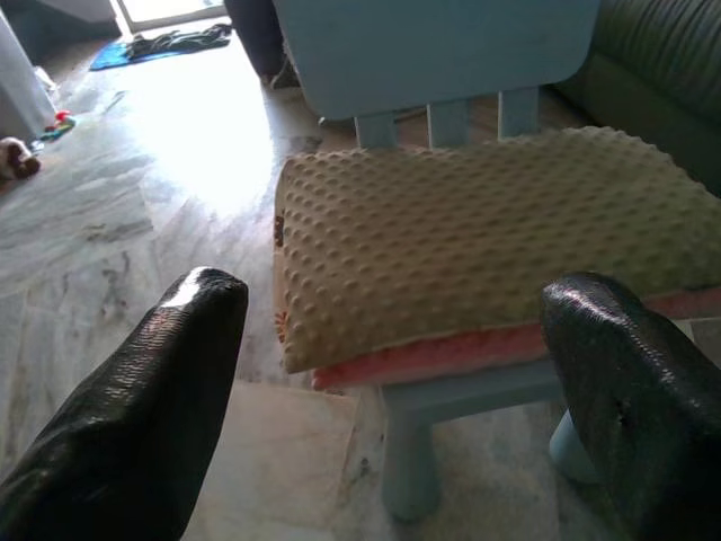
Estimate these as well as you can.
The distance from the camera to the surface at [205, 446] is 8 centimetres.
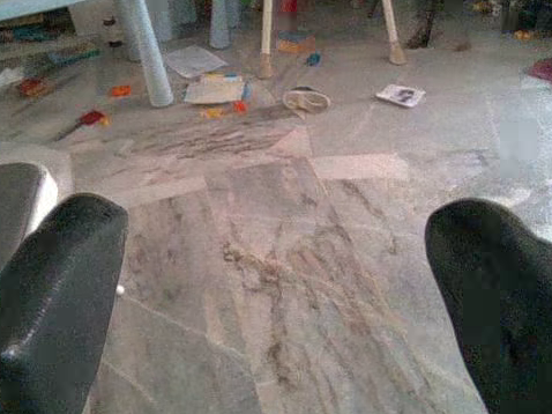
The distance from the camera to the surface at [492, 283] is 8 centimetres.
